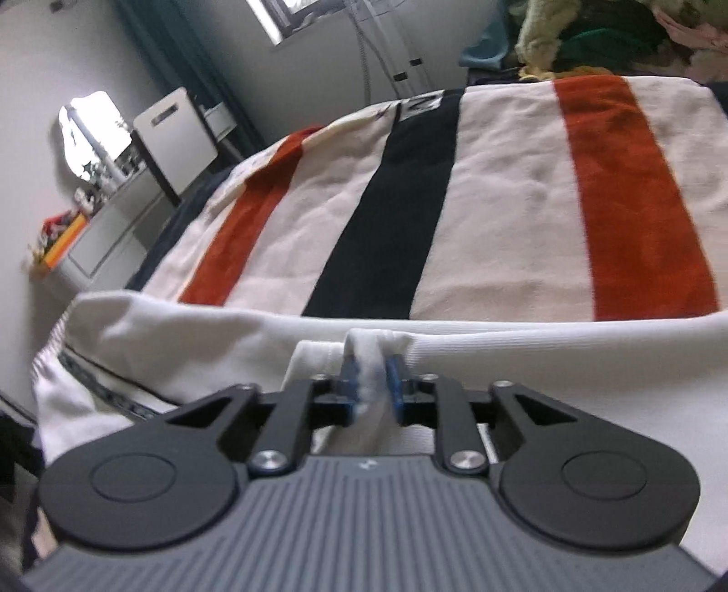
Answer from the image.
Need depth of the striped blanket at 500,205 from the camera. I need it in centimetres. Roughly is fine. 25cm
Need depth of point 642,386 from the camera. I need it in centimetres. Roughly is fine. 11cm
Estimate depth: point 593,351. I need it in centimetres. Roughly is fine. 12cm
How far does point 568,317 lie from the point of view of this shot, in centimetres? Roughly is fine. 17cm
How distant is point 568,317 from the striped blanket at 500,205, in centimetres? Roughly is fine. 11cm
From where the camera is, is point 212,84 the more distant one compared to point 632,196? yes
